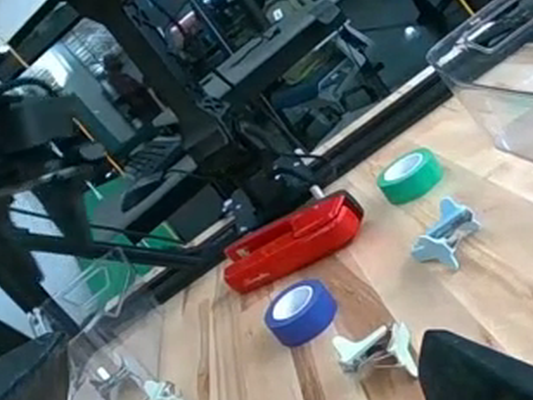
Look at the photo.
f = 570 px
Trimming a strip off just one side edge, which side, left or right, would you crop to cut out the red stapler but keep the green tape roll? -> Left.
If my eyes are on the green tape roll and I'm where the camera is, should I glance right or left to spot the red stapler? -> Left.
